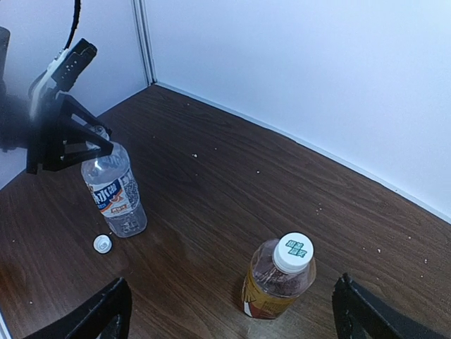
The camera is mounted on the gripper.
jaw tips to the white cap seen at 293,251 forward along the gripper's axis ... 71mm
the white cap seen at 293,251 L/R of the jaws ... right
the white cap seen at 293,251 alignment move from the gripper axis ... 48mm right, 41mm down
